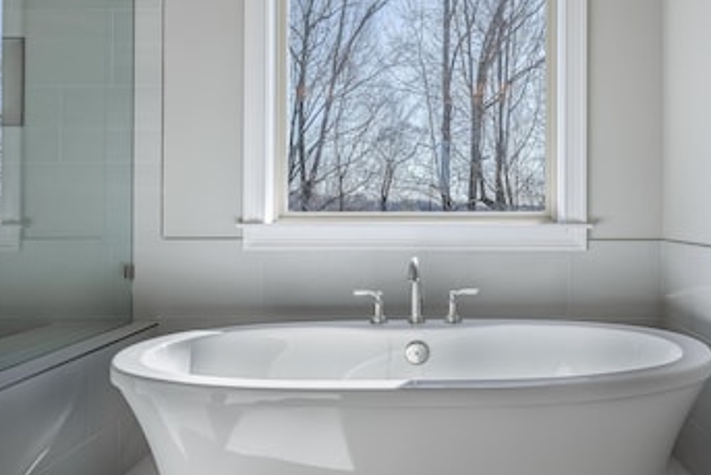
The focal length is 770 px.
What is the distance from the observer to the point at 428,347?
2572 mm

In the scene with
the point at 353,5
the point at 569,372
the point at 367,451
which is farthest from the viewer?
the point at 353,5

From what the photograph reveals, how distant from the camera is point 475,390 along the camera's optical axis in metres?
1.59

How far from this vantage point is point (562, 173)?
110 inches

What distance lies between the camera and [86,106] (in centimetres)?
264

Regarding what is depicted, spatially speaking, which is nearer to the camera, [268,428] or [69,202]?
[268,428]

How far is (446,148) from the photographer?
2961 mm

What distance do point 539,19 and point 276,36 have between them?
1.02m

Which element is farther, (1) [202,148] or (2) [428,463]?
(1) [202,148]

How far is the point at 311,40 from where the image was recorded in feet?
9.82

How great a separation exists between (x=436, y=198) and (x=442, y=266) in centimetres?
31

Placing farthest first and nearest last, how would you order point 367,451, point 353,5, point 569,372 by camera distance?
point 353,5, point 569,372, point 367,451

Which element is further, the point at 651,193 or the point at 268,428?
the point at 651,193

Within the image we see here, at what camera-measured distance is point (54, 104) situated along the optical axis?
2.45 metres

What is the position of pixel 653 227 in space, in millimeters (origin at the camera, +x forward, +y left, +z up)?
(2756, -1112, 38)

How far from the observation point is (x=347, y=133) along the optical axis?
2995 millimetres

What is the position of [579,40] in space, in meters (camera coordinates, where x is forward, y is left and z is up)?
(2.75, -0.83, 0.73)

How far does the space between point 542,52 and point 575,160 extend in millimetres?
466

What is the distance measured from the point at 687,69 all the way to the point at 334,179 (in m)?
1.35

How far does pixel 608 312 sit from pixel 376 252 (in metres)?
0.89

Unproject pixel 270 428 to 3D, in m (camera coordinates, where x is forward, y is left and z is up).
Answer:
(1.66, 0.17, -0.40)

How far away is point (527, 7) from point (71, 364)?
2.03 meters

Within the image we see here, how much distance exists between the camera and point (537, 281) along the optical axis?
2798 mm
